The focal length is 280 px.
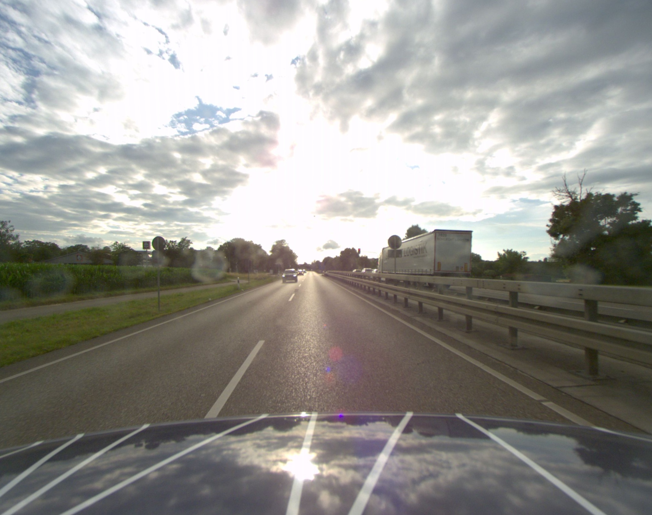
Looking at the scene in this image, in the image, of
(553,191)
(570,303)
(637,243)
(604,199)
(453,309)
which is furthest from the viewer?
(553,191)

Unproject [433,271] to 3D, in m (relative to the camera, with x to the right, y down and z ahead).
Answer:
(7.15, 0.96, 19.08)

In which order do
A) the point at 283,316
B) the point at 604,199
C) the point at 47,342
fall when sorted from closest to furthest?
the point at 47,342
the point at 283,316
the point at 604,199

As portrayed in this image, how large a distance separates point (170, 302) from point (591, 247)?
26.8 metres

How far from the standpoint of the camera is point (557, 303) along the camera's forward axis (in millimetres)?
3954

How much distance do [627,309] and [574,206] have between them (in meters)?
20.8

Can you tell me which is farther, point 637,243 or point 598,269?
point 598,269

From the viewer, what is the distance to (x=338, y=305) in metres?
12.3

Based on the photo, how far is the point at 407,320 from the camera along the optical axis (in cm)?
833

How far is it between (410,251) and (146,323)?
19.8m

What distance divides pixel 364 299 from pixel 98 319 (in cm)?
1151

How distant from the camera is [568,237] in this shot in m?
21.4

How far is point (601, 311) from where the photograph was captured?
11.1 feet

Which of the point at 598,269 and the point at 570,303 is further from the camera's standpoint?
the point at 598,269

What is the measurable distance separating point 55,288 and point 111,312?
6191 mm

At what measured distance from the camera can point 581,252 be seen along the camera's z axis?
19.2 metres

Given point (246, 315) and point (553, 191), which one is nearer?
point (246, 315)

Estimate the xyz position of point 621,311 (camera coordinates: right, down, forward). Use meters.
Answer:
(3.22, 0.60, 3.18)

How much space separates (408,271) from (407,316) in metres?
15.3

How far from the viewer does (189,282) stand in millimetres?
31997

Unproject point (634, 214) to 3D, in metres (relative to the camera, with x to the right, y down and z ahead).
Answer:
(18.69, -2.54, 18.03)

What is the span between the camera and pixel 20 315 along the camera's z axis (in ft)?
36.7

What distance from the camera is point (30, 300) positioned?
516 inches
